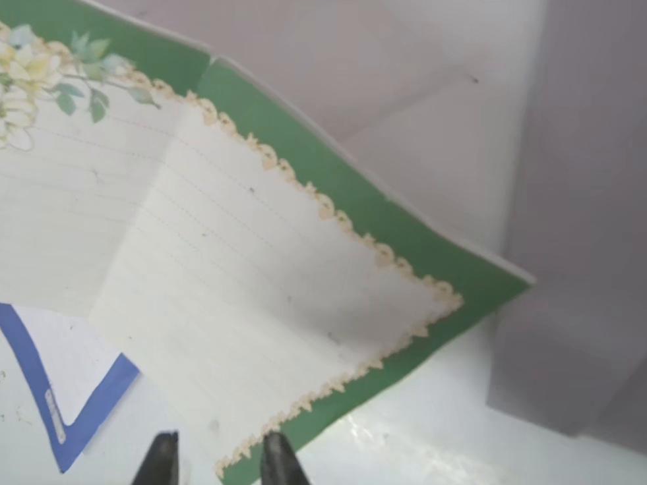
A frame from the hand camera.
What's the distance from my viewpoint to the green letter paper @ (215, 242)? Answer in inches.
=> 5.0 inches from the camera.
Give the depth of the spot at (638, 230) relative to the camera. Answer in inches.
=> I'd estimate 4.6 inches.
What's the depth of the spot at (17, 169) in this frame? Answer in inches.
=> The spot at (17, 169) sits about 3.9 inches away.
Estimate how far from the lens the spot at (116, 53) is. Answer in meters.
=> Around 0.085 meters.
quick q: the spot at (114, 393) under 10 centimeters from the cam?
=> no
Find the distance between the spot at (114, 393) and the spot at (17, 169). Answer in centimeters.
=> Around 11.8 centimeters, point to point.
